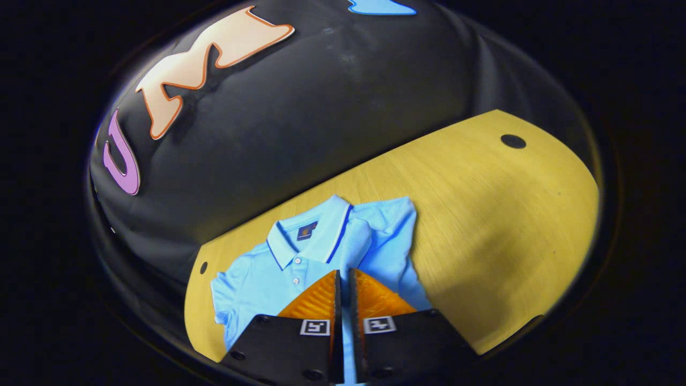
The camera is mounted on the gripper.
The depth of the shirt seen at (370, 241) is seventeen centimetres.
The distance between the camera and point (296, 161) comes out to thirty centimetres.
From the lens, point (393, 237) is about seventeen centimetres away.
